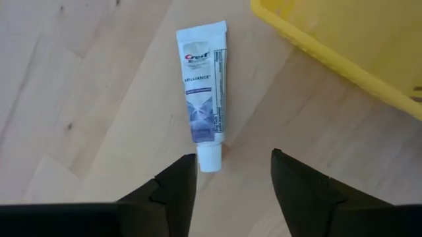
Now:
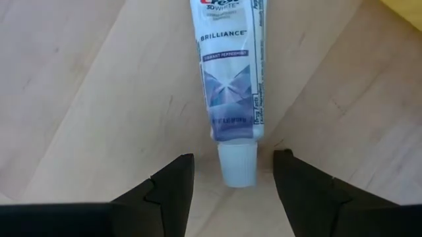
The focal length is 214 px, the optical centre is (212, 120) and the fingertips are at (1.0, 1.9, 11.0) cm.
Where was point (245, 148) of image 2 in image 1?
[212, 147]
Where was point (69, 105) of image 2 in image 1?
[112, 120]
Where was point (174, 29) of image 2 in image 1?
[172, 73]
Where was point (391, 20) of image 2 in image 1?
[313, 62]
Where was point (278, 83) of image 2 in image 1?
[239, 104]
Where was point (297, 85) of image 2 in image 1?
[252, 106]
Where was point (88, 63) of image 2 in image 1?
[123, 94]
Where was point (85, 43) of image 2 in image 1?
[122, 82]
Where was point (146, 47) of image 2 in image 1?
[157, 84]
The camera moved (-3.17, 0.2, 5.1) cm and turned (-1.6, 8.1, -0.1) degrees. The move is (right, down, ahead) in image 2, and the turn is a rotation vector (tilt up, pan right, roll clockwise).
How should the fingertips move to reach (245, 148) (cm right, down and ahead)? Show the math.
Same point in image 1: (212, 147)
Lens distortion: small
With the camera's turn undone = (212, 147) rotated by (1.6, -8.1, 0.1) degrees = (182, 141)
Disparity in x = 182 − 245 = -63 px
Pixels from centre = 182 − 212 = -30 px
Depth = (focal length × move right − pixels from centre × move ahead) / disparity = (214 × (-3.17) − (-30) × 5.1) / (-63) = (-678.38 − (-153)) / (-63) = -525.38 / (-63) = 8.3 cm
Right of the camera = (x − centre x) × depth / focal length = (245 − 212) × 8.3 / 214 = 1.3 cm
Down from the camera = (y − centre y) × depth / focal length = (148 − 120) × 8.3 / 214 = 1.1 cm
From the fingertips = (right, down, depth) − fingertips = (1.3, 1.1, 8.3) − (1.0, 1.9, 11.0) = (0.3, -0.8, -2.7) cm
Between the fingers? maybe
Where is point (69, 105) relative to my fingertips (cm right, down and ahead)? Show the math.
Same point in image 1: (112, 120)
Lens distortion: small
With the camera's turn undone = (112, 120) rotated by (1.6, -8.1, 0.1) degrees = (72, 114)
Disparity in y = 114 − 105 = 9 px, too small to triangulate
Estimated depth ≈ 10.0 cm
Right of the camera = (x − centre x) × depth / focal length = (69 − 212) × 10.0 / 214 = -6.7 cm
Down from the camera = (y − centre y) × depth / focal length = (105 − 120) × 10.0 / 214 = -0.7 cm
From the fingertips = (right, down, depth) − fingertips = (-6.7, -0.7, 10.0) − (1.0, 1.9, 11.0) = (-7.7, -2.6, -1.0) cm
Between the fingers? no
